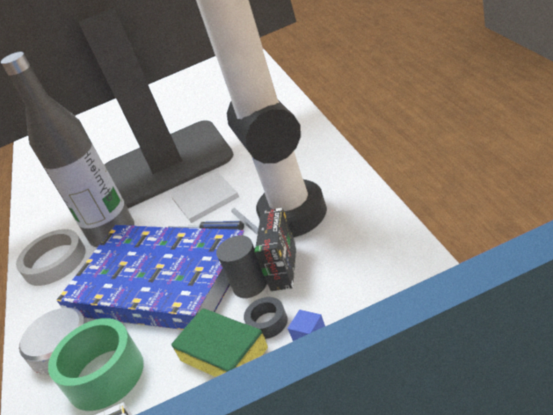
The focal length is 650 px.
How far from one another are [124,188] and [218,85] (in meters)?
0.350

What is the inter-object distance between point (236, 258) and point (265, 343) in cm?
10.8

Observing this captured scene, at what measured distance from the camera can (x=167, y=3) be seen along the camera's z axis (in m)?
0.999

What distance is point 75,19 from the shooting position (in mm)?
963

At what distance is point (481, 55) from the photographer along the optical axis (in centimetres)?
264.8

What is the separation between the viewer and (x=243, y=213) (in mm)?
961

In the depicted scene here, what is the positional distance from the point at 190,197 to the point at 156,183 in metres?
0.092

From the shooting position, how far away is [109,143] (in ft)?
4.135

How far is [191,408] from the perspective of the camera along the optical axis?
262 millimetres

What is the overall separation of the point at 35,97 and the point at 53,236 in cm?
24.6

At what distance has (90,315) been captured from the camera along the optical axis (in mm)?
866

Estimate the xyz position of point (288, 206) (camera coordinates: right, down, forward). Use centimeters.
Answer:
(1.7, -0.2, 87.2)

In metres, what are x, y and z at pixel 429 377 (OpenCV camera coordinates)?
(0.067, 0.075, 0.283)

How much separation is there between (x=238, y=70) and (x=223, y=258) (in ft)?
0.733

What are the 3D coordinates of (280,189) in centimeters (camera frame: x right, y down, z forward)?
(0.6, -2.4, 85.5)

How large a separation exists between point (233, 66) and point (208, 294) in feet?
0.910

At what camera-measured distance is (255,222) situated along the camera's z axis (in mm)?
936

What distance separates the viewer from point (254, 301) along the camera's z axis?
30.77 inches
